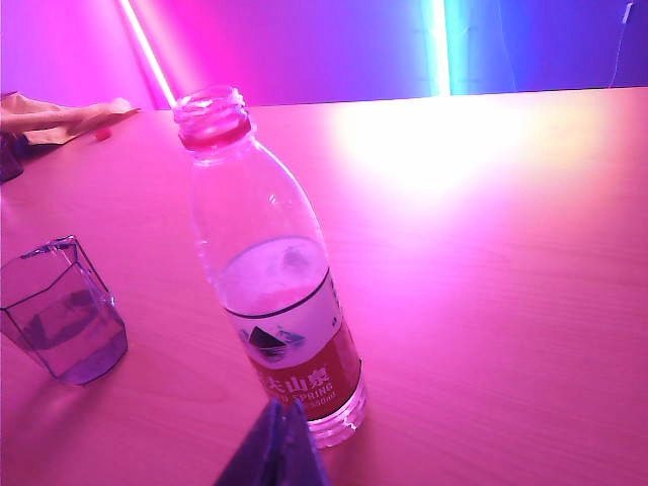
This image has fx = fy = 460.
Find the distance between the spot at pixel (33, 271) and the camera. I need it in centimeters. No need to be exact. It's about 40 cm away.
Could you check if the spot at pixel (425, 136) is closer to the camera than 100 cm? Yes
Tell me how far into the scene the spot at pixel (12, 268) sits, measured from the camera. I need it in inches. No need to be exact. 15 in, roughly.
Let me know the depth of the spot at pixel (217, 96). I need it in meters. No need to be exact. Estimated at 0.19 m.
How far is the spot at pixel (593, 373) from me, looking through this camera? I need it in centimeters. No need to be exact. The spot at pixel (593, 373) sits about 30 cm away.
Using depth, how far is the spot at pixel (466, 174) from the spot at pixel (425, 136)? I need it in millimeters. I get 125 mm.
